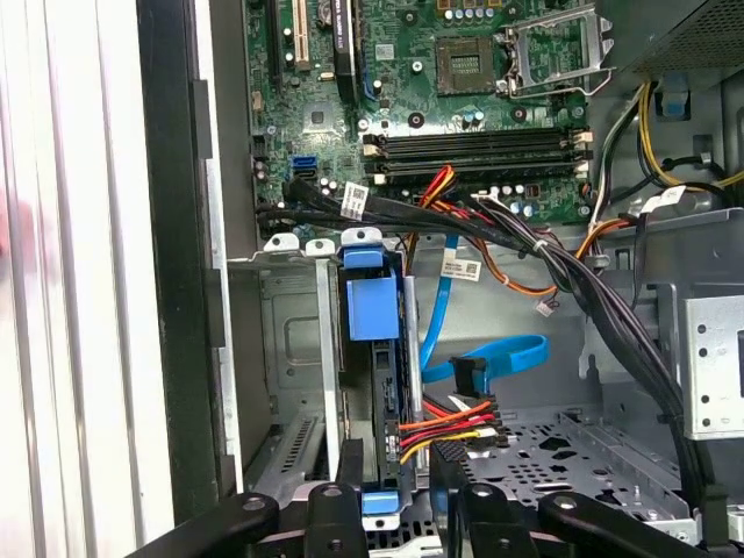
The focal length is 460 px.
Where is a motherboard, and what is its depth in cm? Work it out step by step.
Location: (376, 93)
Edge pixels: (250, 112), (585, 112)
Span in pixels = 585 - 250 = 335 px
True span ≈ 24.3 cm
Depth = focal length × true span / span in pixels = 460 × 24.3 / 335 = 33.4 cm
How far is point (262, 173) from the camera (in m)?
0.324
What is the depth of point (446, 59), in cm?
33.2
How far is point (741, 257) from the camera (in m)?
0.204
